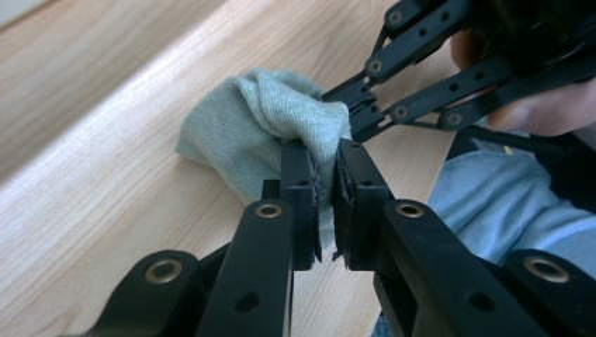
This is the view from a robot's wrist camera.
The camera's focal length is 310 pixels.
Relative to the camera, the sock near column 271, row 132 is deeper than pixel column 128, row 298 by 51 millimetres.
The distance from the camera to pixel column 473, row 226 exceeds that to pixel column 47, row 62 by 155 millimetres.
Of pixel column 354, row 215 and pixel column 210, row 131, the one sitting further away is pixel column 210, row 131.
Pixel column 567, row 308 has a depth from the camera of 50 millimetres.
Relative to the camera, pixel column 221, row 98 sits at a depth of 110 millimetres.
